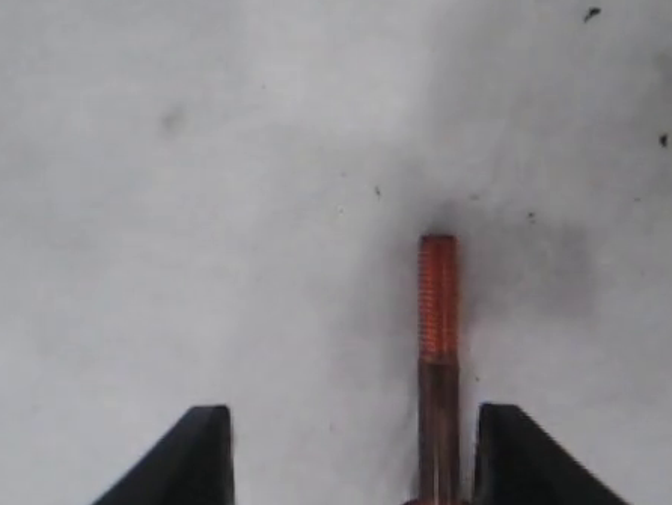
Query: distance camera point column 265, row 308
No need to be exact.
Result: Point column 265, row 308 is at a depth of 7 inches.
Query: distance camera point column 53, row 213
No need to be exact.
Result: Point column 53, row 213 is at a depth of 8 inches.
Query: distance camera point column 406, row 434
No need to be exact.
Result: Point column 406, row 434 is at a depth of 7 inches.
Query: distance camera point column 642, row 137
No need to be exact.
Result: Point column 642, row 137 is at a depth of 7 inches.
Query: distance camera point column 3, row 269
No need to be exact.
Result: Point column 3, row 269 is at a depth of 8 inches.
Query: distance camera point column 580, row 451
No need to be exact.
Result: Point column 580, row 451 is at a depth of 7 inches.
